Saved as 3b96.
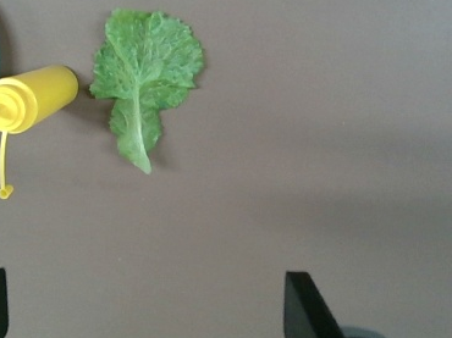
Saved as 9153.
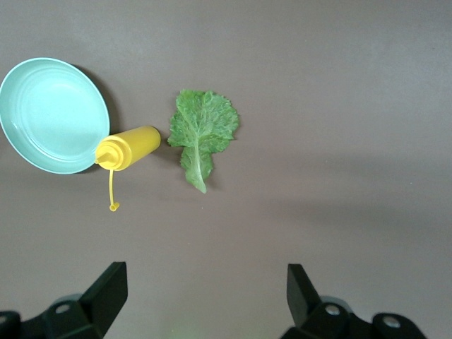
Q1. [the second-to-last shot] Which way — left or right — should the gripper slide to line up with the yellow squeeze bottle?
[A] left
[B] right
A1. A

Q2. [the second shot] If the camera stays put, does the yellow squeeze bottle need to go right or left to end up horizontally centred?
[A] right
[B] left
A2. A

